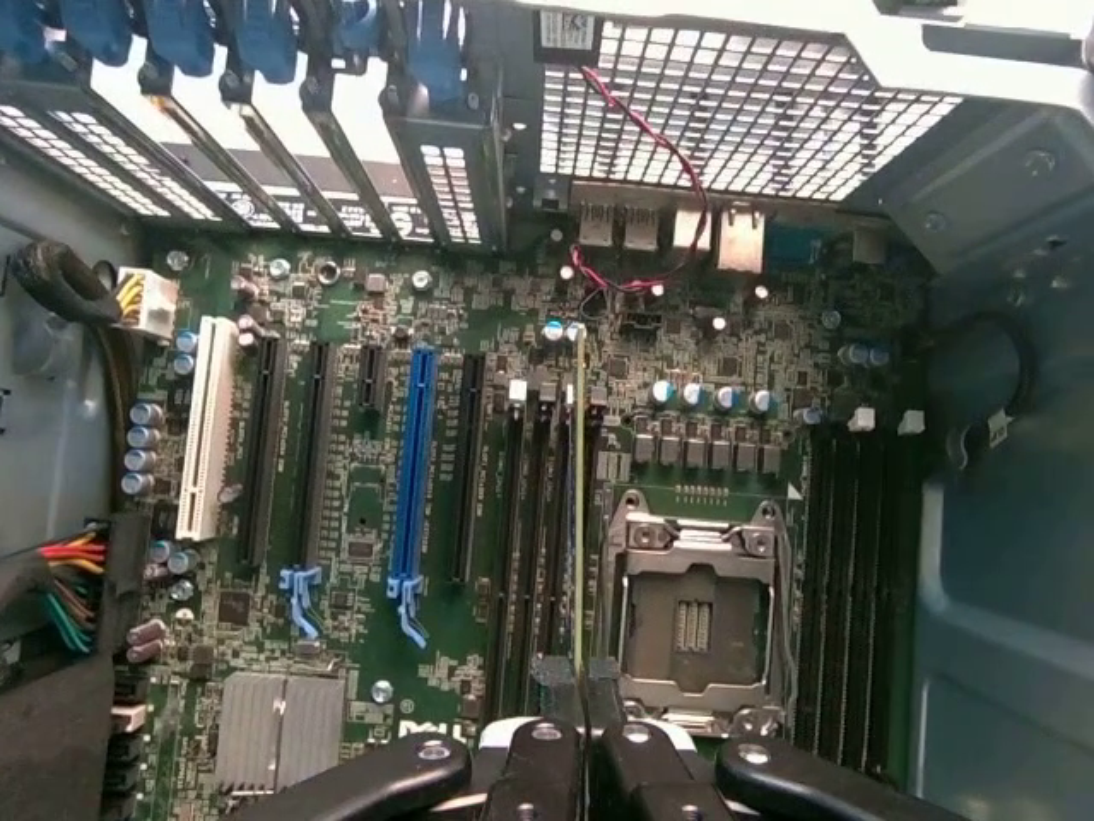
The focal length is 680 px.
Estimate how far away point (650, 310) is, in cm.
27.8
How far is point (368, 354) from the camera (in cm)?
26.4
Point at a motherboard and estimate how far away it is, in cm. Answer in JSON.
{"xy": [428, 474], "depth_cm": 26.9}
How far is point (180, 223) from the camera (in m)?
0.269
